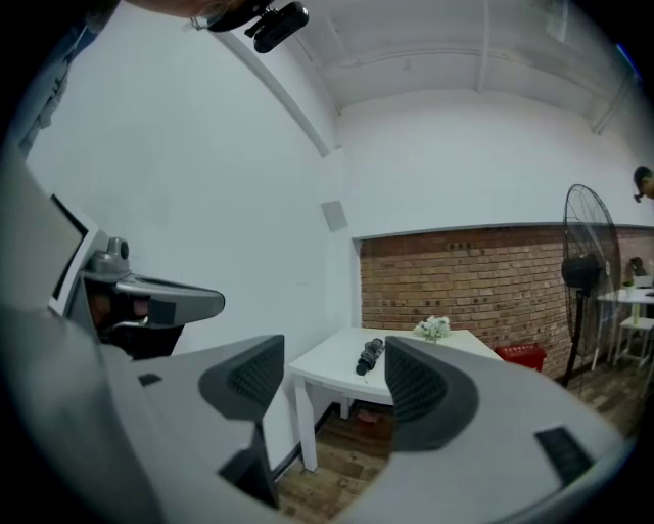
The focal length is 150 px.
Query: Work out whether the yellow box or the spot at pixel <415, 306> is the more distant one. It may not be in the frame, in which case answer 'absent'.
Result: absent
